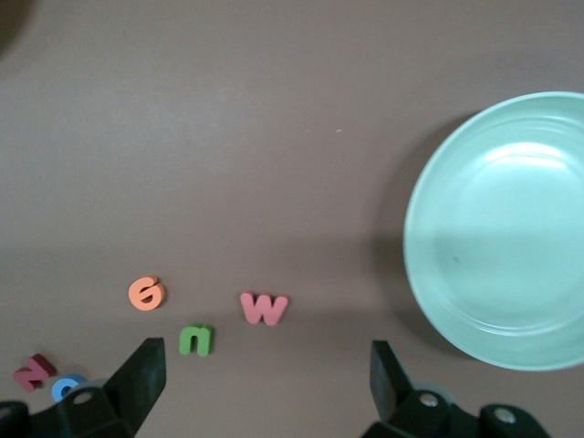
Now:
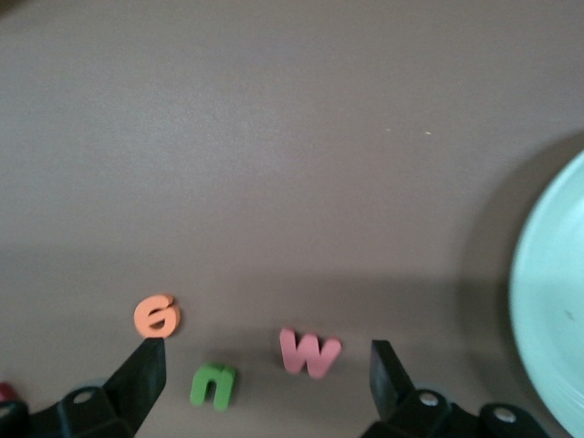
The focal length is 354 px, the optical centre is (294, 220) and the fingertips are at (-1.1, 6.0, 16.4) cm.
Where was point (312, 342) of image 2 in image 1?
[266, 299]
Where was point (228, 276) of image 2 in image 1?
[197, 256]
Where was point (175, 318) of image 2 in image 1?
[161, 293]
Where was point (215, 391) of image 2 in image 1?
[197, 343]
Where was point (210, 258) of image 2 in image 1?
[182, 244]
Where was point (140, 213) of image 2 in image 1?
[124, 214]
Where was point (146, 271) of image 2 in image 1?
[134, 259]
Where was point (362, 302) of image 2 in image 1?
[301, 266]
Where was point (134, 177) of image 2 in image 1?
[116, 185]
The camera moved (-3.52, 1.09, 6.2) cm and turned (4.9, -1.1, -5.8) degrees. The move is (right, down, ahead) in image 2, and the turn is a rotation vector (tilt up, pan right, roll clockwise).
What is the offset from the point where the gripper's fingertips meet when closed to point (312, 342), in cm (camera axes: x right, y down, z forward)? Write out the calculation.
In image 1: (266, 299)
Lens distortion: small
With the camera's turn undone = (266, 299) rotated by (-4.9, 1.1, 5.8) degrees = (263, 328)
Shift in x = 263 - 312 = -49 px
Pixels from centre = 263 - 294 = -31 px
Depth = (focal length · move right - pixels from centre · move ahead) / shift = (354 · (-3.52) - (-31) · 6.2) / (-49) = (-1246.08 - (-192.2)) / (-49) = -1053.88 / (-49) = 21.5 cm
Right of the camera = (x - centre x) · depth / focal length = (312 - 294) · 21.5 / 354 = 1.1 cm
Down from the camera = (y - centre y) · depth / focal length = (342 - 220) · 21.5 / 354 = 7.4 cm
Offset = (right, down, depth) - fingertips = (1.1, 7.4, 21.5) - (-1.1, 6.0, 16.4) = (2.2, 1.4, 5.1) cm
Between the fingers? no
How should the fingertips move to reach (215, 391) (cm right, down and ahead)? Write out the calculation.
In image 1: (197, 343)
Lens distortion: small
With the camera's turn undone = (197, 343) rotated by (-4.9, 1.1, 5.8) degrees = (187, 367)
Shift in x = 187 - 215 = -28 px
Pixels from centre = 187 - 294 = -107 px
Depth = (focal length · move right - pixels from centre · move ahead) / shift = (354 · (-3.52) - (-107) · 6.2) / (-28) = (-1246.08 - (-663.4)) / (-28) = -582.68 / (-28) = 20.8 cm
Right of the camera ≈ -4.7 cm
Down from the camera ≈ 10.2 cm
Offset = (right, down, depth) - fingertips = (-4.7, 10.2, 20.8) - (-1.1, 6.0, 16.4) = (-3.6, 4.2, 4.4) cm
Between the fingers? no
